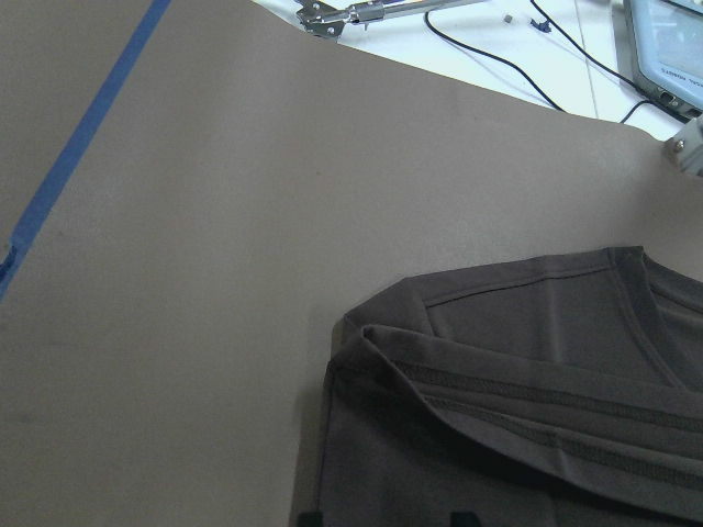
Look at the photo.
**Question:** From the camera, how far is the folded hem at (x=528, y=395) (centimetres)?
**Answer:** 24.6

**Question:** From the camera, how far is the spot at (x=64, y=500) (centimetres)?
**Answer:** 18.1

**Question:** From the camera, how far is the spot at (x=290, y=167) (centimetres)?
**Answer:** 28.2

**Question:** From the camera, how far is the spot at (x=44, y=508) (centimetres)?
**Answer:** 17.9

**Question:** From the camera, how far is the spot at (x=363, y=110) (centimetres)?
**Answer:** 31.7

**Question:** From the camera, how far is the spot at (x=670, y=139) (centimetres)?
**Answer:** 37.1

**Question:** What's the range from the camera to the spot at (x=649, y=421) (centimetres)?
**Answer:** 25.6

